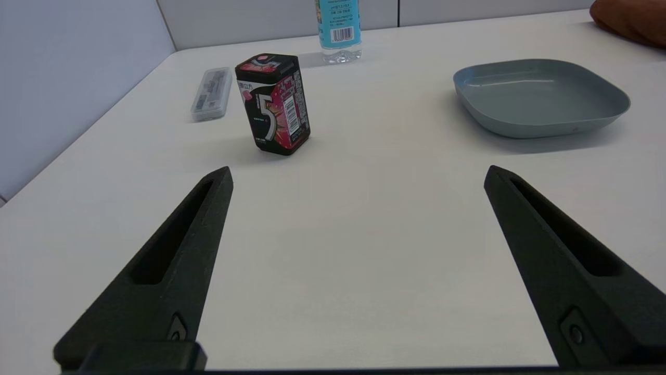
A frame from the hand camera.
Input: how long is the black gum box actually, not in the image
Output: 3.5 in
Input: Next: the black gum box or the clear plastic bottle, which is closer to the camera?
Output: the black gum box
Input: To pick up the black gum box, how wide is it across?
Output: 2.1 in
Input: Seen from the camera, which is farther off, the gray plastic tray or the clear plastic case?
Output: the clear plastic case
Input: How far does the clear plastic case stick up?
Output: 0.6 in
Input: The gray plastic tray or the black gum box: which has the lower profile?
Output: the gray plastic tray
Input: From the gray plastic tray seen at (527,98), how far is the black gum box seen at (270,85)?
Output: 10.4 in
